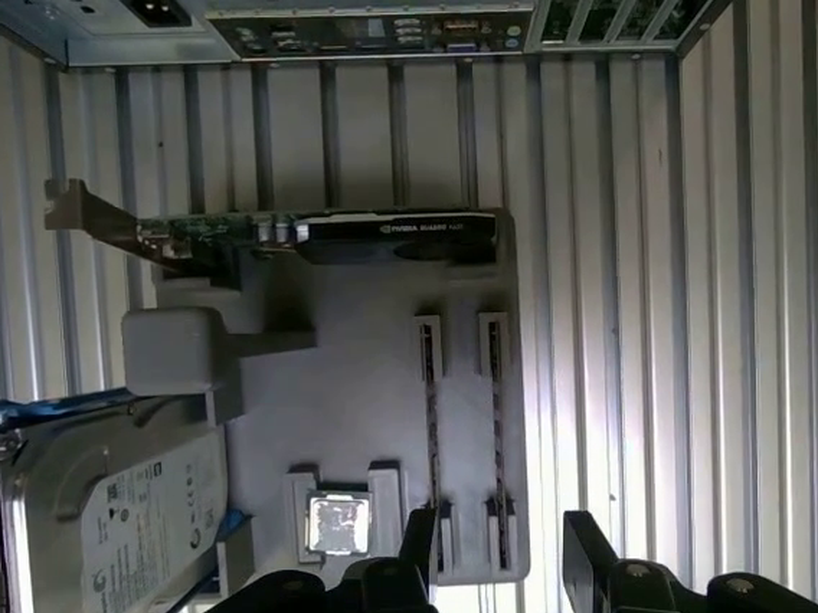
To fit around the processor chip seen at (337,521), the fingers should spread 3.5 cm.
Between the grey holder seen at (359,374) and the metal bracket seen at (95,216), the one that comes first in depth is the metal bracket.
